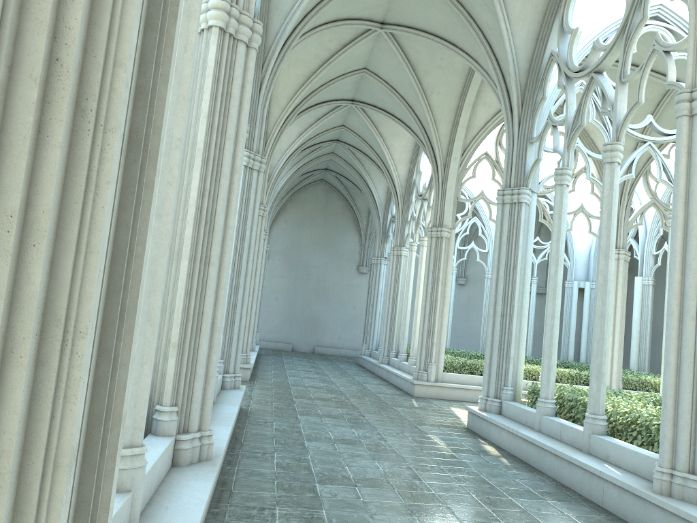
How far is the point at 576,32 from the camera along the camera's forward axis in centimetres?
883

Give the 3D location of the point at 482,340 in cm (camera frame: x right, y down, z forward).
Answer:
(522, 308, 2342)

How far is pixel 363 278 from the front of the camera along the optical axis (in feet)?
89.5

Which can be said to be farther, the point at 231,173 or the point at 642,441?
the point at 642,441

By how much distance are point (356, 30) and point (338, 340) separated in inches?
646

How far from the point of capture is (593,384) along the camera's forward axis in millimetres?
7083

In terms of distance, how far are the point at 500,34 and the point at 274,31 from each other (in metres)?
3.71

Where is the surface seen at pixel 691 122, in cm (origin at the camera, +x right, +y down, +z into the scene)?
(321, -130, 565)

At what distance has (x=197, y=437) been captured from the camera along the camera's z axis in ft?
15.6

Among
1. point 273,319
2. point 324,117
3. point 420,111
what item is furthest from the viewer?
point 273,319

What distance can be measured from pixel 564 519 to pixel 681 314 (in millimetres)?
2146

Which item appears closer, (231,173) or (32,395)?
(32,395)

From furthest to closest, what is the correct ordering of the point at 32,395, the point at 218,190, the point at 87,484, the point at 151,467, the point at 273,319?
the point at 273,319 → the point at 218,190 → the point at 151,467 → the point at 87,484 → the point at 32,395

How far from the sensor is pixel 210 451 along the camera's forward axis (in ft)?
16.0

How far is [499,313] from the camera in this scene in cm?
994

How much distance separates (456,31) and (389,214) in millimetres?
11677

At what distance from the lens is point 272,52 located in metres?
9.67

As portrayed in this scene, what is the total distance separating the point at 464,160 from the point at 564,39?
556cm

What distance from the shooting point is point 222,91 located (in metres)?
4.94

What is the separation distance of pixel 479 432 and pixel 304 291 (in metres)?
17.8

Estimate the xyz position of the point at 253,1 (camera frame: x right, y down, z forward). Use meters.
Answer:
(-0.83, -2.27, 5.25)

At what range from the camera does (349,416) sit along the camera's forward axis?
33.2 feet
